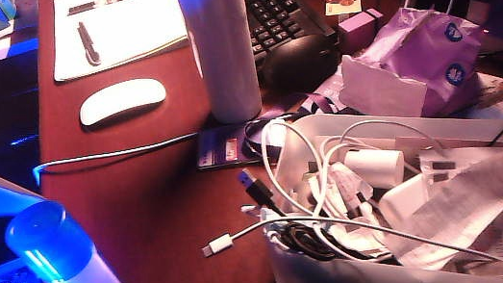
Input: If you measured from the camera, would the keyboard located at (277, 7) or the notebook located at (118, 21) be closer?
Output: the keyboard
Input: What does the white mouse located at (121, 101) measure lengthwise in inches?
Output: 4.6 inches
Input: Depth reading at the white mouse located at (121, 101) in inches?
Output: 22.9 inches
